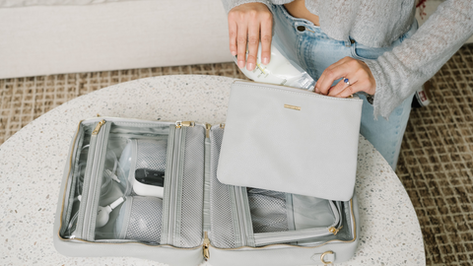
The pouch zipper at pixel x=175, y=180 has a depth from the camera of 1.02 metres.
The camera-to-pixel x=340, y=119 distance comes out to 0.96 metres.
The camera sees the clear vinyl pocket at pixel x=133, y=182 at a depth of 1.03 metres.
